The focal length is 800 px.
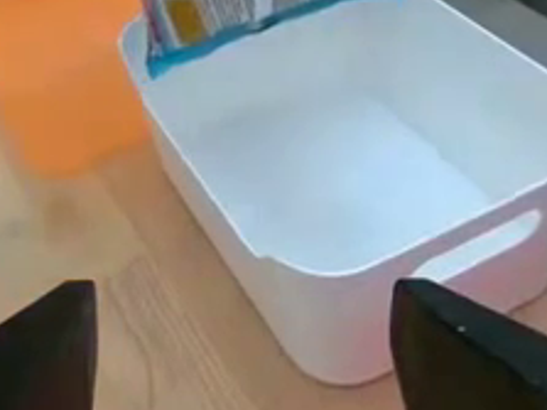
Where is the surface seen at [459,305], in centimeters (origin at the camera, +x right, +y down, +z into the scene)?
(2.1, 1.2, 9.8)

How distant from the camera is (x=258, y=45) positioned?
430 millimetres

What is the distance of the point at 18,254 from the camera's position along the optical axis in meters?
0.393

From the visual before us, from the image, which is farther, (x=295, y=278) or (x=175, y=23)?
(x=175, y=23)

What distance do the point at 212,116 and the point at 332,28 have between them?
81 millimetres

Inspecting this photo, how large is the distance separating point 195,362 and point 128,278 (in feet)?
0.196

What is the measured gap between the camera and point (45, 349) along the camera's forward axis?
7.9 centimetres

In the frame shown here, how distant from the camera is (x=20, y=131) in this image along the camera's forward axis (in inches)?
18.24

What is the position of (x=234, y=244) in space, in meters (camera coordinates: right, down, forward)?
(-0.017, 0.016, 0.329)

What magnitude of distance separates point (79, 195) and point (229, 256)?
0.356 ft

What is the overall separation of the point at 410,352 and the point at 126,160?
0.352 m

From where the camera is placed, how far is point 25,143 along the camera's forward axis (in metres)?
0.455

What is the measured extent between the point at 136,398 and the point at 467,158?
0.193m

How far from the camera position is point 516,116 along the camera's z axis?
1.160ft

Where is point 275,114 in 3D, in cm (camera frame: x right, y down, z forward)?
(0.0, -5.1, 44.9)

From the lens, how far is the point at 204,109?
43.6 centimetres

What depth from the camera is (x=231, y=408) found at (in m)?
0.324

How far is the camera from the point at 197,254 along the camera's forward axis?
1.263 feet

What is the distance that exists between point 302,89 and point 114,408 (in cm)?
21.6
